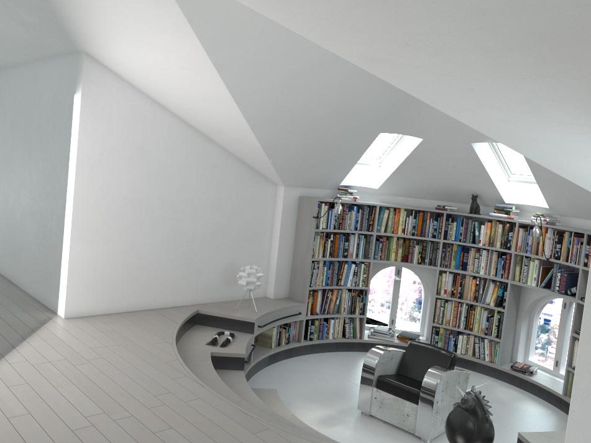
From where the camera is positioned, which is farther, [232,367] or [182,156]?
[182,156]

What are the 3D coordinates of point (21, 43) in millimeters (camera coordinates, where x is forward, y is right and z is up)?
(5820, -2898, 1887)

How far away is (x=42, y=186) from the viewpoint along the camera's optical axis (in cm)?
601

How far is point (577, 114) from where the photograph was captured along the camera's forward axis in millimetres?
2957

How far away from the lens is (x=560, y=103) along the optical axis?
2927mm

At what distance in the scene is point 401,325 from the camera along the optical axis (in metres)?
24.5

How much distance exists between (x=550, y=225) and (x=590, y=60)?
442 centimetres

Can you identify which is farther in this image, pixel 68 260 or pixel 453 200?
pixel 453 200

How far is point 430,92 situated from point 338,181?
156 inches

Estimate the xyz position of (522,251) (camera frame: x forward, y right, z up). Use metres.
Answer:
(6.84, 2.84, -0.38)

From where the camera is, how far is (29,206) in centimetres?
631

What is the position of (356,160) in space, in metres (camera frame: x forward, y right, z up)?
(6.88, 0.76, 0.76)

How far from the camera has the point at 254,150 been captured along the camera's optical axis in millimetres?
6065

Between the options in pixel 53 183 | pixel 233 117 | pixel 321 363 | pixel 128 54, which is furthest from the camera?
pixel 321 363

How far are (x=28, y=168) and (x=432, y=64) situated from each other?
16.6 feet

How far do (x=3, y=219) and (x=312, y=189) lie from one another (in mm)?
3955

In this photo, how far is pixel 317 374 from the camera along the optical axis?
6591mm

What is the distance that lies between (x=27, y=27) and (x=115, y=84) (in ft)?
3.09

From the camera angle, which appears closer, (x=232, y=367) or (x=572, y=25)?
(x=572, y=25)

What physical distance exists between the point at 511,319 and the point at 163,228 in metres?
4.51

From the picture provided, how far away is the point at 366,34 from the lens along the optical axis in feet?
10.0

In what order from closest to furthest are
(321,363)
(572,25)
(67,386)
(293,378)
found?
(572,25), (67,386), (293,378), (321,363)

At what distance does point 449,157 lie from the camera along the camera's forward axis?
678 centimetres
